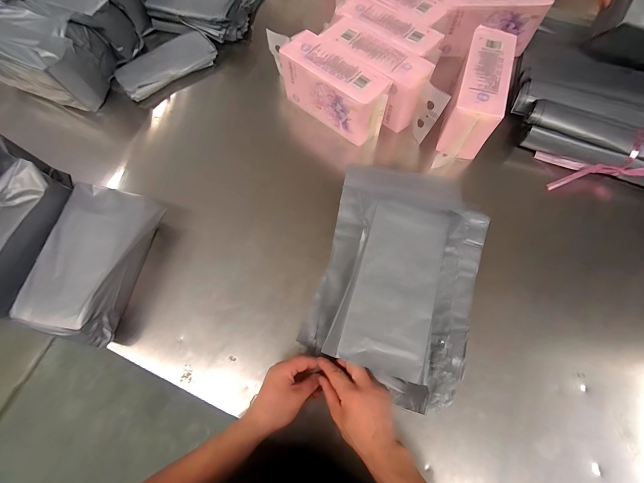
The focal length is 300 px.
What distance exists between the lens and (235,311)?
57.6 cm

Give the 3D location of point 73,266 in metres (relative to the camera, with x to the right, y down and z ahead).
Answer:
(-0.424, 0.043, 0.513)

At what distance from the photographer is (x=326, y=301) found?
0.552 m

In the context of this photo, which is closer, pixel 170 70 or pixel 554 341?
pixel 170 70

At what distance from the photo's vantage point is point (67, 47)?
664 millimetres

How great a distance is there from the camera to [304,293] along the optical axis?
58.2 cm

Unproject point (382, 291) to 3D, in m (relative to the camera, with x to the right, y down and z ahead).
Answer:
(0.098, 0.080, 0.482)

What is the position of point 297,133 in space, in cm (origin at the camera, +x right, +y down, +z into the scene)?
(-6.5, -28.6, 79.8)

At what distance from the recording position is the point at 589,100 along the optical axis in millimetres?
861

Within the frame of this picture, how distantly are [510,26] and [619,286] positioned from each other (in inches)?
29.33

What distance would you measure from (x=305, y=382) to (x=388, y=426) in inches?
5.34

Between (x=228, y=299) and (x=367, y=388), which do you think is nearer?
(x=367, y=388)

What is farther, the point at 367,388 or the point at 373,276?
the point at 373,276

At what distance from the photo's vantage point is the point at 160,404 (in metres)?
1.321

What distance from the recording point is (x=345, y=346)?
0.455m

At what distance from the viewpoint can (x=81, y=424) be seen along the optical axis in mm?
1271

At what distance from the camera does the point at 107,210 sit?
0.563 metres

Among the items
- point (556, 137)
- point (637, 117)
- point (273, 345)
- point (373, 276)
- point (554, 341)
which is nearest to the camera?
point (373, 276)

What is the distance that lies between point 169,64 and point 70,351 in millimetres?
1338

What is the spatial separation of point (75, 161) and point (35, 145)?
10.4cm

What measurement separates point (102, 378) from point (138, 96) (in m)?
1.225

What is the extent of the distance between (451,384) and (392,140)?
0.544 metres

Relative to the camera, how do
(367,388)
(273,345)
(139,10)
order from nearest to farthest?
(367,388)
(273,345)
(139,10)
